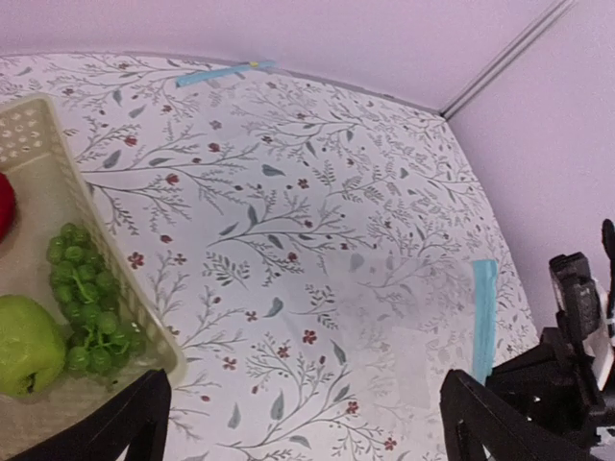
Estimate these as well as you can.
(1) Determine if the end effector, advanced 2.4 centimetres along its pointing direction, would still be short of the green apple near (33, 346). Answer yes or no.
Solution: yes
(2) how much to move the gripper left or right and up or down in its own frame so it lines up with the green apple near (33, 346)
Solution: left: 18.5 centimetres, down: 5.5 centimetres
